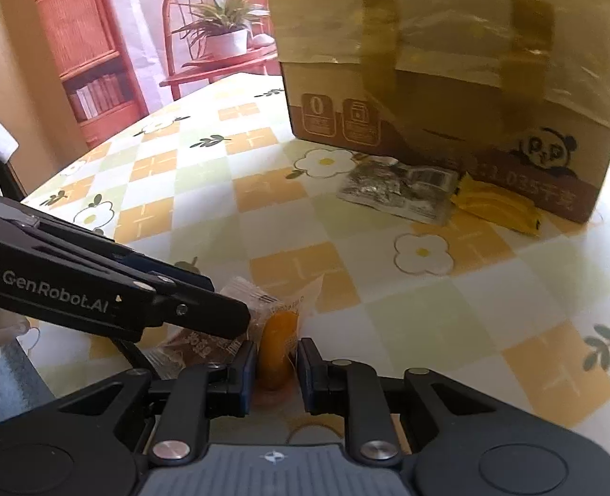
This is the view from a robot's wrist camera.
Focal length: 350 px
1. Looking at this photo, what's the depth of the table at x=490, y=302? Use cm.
18 centimeters or so.
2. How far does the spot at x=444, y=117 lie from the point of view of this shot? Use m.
Maybe 0.23 meters.
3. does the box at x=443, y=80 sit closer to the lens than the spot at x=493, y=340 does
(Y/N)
N
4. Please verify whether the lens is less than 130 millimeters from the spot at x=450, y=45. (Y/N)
N
